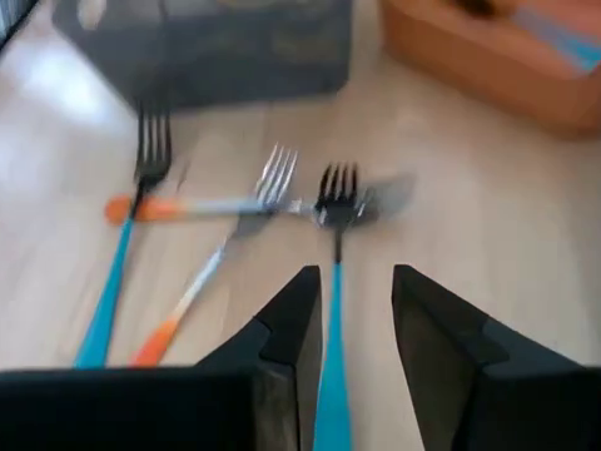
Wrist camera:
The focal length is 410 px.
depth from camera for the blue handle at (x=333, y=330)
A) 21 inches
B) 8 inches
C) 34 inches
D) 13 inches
B) 8 inches
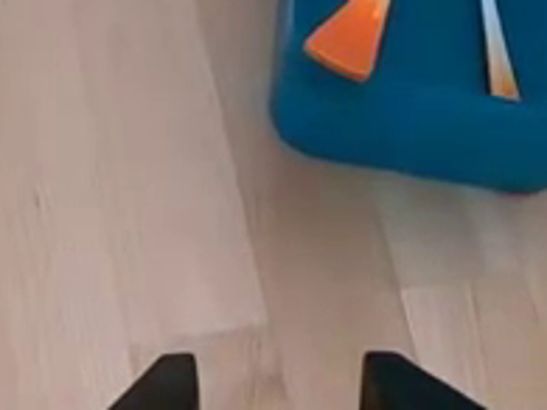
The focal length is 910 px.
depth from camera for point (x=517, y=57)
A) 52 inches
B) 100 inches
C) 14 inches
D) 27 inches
C) 14 inches
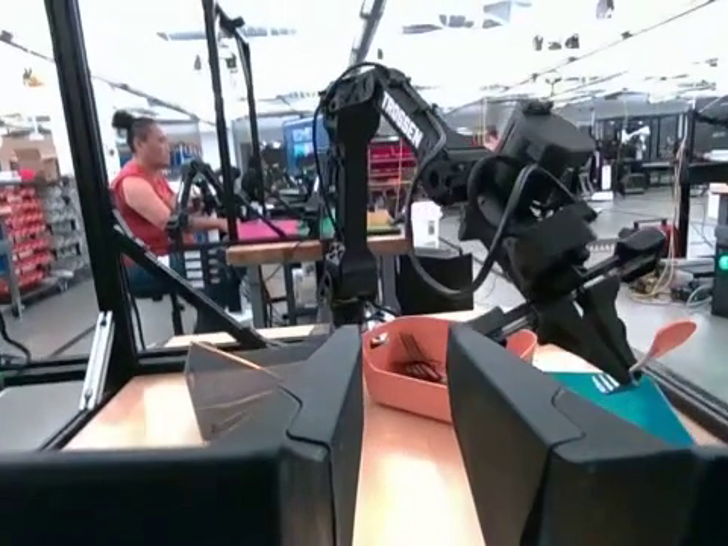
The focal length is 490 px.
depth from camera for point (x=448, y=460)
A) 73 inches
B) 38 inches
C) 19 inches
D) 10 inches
C) 19 inches
